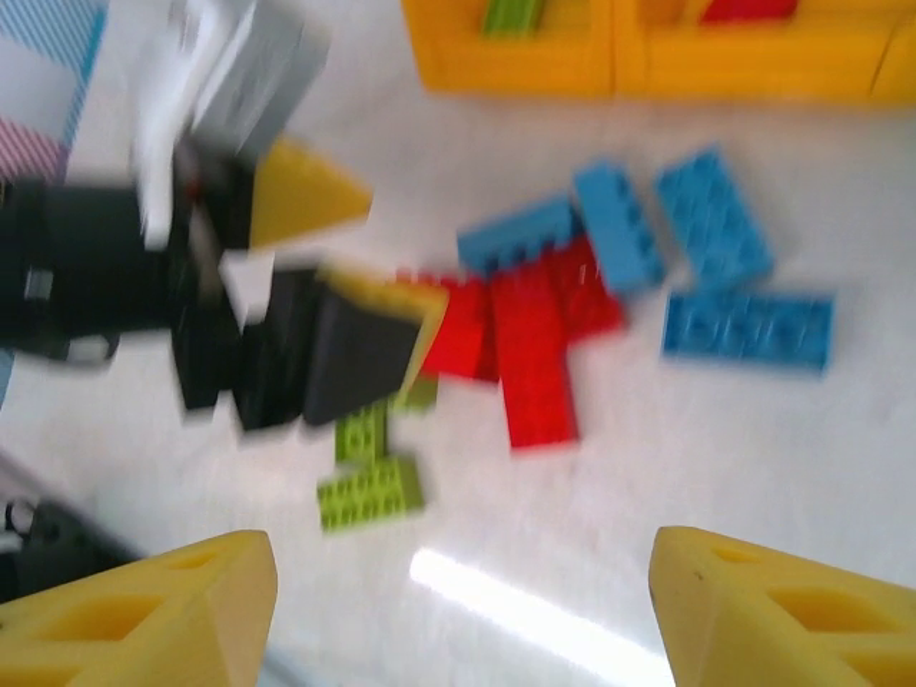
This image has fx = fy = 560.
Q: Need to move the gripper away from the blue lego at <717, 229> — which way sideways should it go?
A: left
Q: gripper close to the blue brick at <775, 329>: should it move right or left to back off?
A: left
